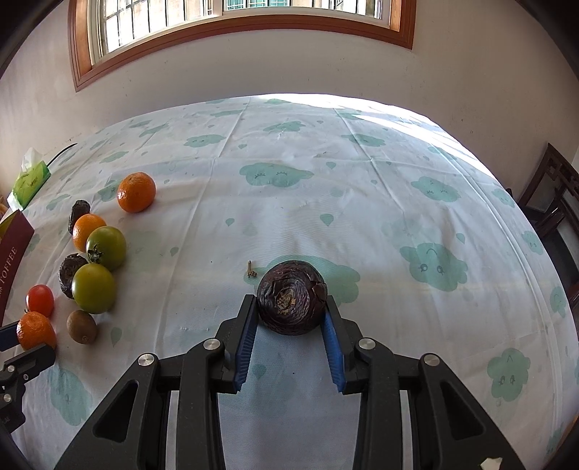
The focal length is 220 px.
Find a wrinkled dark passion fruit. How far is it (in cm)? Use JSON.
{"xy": [291, 297], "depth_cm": 10.5}
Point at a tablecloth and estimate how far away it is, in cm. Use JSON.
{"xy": [362, 224], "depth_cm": 17.0}
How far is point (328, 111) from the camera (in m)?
0.361
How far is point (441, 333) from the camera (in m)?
0.110
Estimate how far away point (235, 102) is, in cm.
40.9
